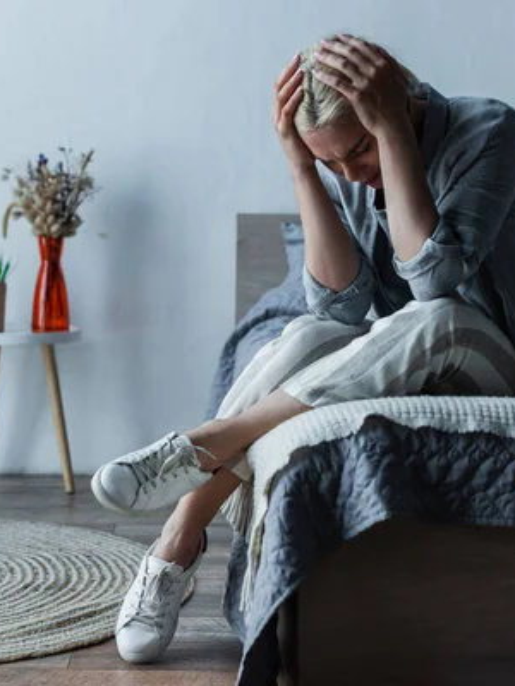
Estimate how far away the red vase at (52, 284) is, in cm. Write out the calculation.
Edges: (51, 237), (50, 333)
Real size ≈ 25.6 cm
Apparent size = sqrt((51 - 50)^2 + (333 - 237)^2) = 96 px
Focal length ≈ 1280 px
Distance from the camera = focal length * real size / apparent size = 1280 * 25.6 / 96 = 341.3 cm
